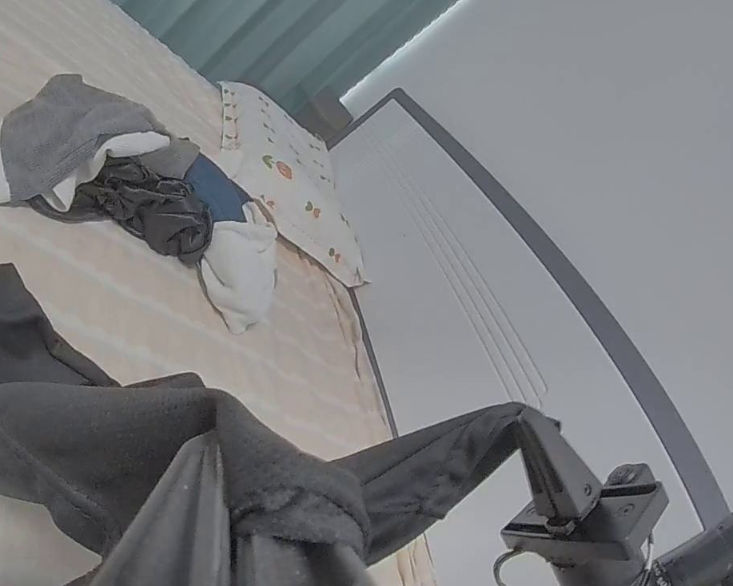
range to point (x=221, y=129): 98.2 centimeters.
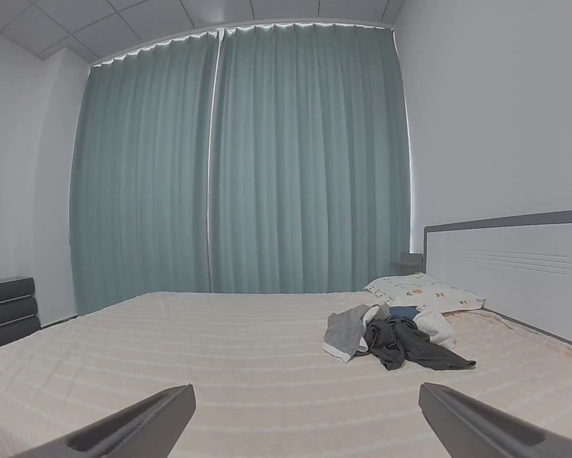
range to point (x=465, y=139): 115.1 centimeters.
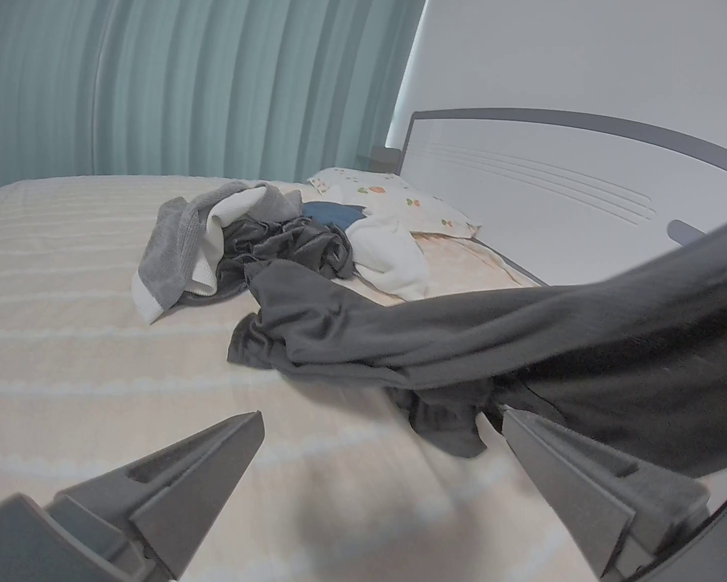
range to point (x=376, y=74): 125.7 centimeters.
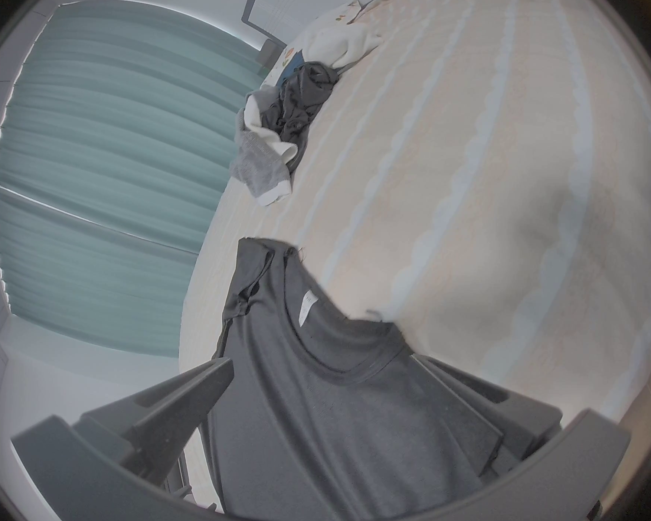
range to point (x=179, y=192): 121.3 centimeters.
